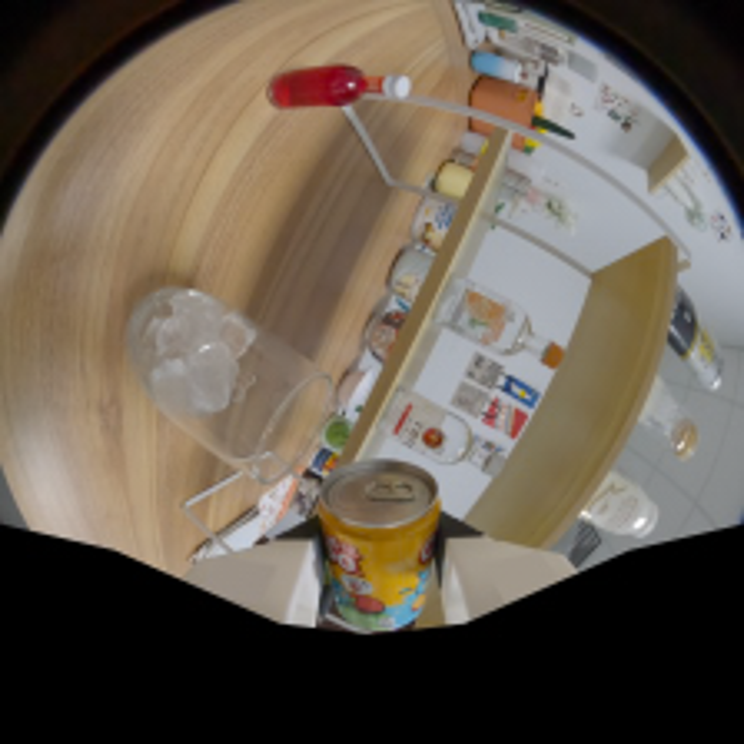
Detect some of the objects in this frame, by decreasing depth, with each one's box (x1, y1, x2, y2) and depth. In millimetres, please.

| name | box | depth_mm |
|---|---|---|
| yellow jar | [435, 163, 475, 199] | 498 |
| wooden shelf | [342, 130, 678, 548] | 198 |
| clear glass liquor bottle | [379, 389, 472, 465] | 193 |
| clear glass liquor bottle | [435, 279, 565, 369] | 175 |
| glass with ice | [126, 289, 335, 485] | 107 |

